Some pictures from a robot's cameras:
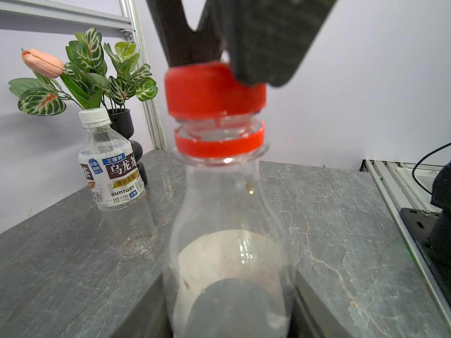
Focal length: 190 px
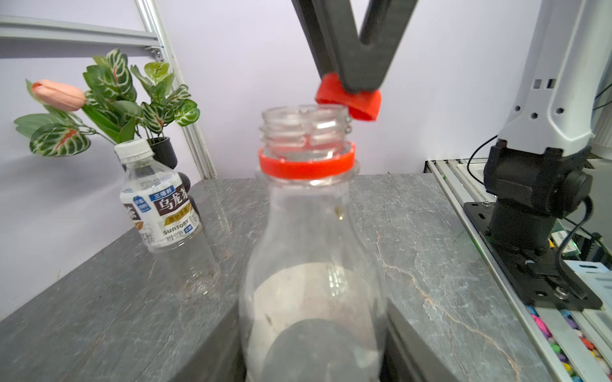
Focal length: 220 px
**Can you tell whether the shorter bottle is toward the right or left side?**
left

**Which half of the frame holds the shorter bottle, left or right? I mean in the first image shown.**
left

